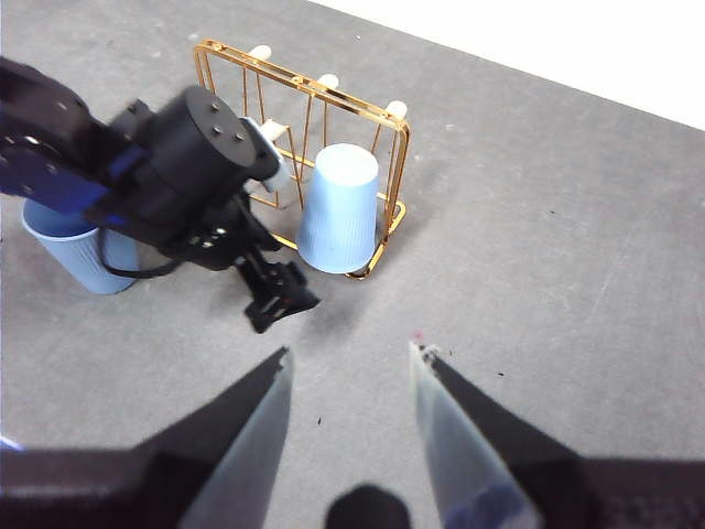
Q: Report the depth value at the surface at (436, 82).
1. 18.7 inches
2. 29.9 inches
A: 2. 29.9 inches
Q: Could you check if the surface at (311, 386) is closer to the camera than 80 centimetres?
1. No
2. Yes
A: 2. Yes
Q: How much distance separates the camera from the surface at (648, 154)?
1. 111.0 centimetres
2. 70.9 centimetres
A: 2. 70.9 centimetres
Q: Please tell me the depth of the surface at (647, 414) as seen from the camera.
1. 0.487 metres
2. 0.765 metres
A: 1. 0.487 metres
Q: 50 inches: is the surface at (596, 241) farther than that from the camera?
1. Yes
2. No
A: 2. No
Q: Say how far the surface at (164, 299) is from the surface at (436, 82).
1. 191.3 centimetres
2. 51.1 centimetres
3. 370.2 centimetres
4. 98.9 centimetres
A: 2. 51.1 centimetres
